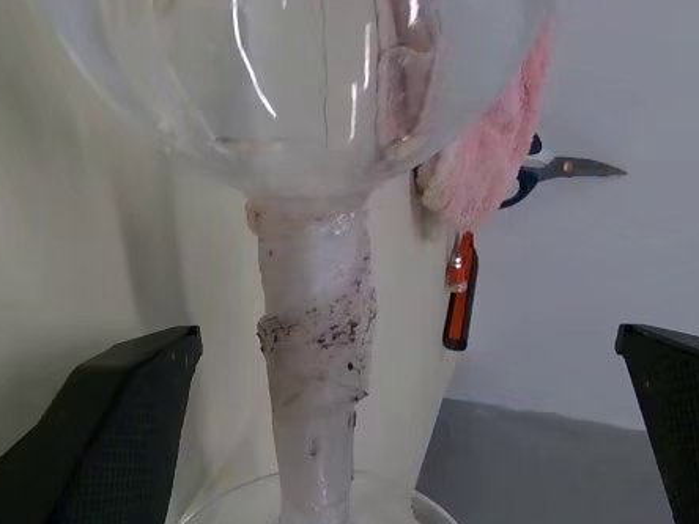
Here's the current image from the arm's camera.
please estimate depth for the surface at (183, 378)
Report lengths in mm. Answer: 93 mm.
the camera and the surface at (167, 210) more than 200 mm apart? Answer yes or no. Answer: No.
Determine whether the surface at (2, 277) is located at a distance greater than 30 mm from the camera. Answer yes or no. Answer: Yes.
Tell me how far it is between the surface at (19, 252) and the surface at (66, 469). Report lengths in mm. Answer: 38 mm.
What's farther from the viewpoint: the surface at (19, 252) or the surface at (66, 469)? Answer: The surface at (19, 252).
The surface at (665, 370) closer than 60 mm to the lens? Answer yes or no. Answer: No.
